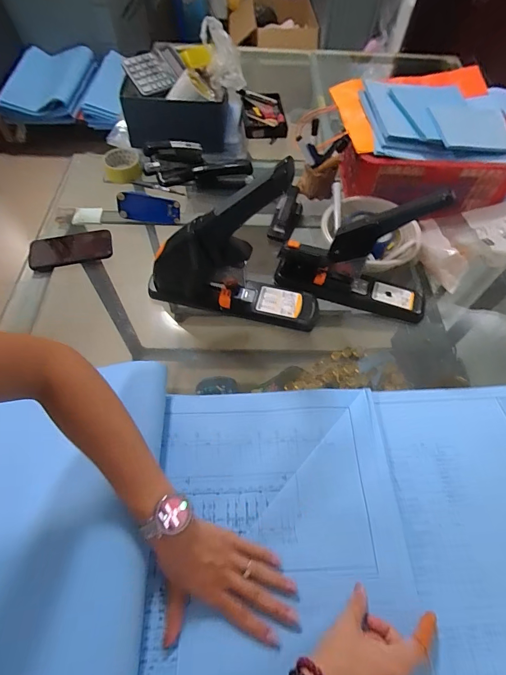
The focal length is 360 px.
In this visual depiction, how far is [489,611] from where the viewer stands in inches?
16.73

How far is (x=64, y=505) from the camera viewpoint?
16.45 inches

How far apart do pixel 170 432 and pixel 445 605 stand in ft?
1.361

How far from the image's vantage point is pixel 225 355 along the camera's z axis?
1485mm

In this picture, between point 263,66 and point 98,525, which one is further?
point 263,66

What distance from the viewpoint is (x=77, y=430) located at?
399mm

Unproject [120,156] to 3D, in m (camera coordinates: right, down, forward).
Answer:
(-0.345, -0.472, 0.932)

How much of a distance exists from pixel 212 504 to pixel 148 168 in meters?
0.847

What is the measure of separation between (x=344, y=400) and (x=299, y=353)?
2.963 feet

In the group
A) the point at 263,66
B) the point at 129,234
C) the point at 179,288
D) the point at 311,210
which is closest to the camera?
the point at 179,288

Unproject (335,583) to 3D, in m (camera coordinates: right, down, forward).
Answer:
(0.103, 0.306, 0.445)

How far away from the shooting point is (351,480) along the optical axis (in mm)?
510

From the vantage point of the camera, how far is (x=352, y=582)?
444 mm

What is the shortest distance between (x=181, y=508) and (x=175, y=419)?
0.165 m

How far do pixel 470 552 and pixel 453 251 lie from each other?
20.71 inches

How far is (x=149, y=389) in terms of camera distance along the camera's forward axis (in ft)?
1.823

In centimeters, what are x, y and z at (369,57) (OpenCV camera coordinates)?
(56.1, -134.6, 171.9)

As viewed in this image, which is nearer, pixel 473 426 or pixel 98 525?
pixel 98 525

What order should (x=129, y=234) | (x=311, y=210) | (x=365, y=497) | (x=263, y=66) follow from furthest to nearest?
(x=263, y=66) > (x=129, y=234) > (x=311, y=210) > (x=365, y=497)

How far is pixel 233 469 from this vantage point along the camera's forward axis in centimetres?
51.2

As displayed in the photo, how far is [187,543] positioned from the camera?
411mm

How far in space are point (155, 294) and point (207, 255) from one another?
0.516 feet

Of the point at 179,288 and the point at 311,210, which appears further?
the point at 311,210
